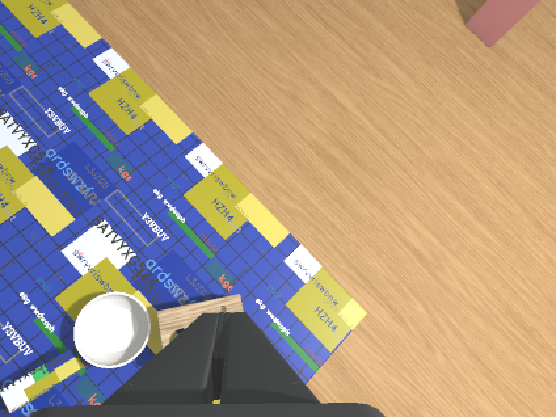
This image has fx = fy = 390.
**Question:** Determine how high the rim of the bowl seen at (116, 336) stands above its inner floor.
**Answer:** about 2.0 centimeters

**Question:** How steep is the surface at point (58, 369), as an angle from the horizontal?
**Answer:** about 0 deg

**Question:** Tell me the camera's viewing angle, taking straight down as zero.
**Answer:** about 22 deg

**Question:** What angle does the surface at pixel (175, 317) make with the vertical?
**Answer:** about 90 deg

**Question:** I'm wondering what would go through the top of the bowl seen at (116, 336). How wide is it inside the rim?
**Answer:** about 7.9 centimeters

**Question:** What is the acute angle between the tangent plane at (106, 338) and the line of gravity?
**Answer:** about 90 deg

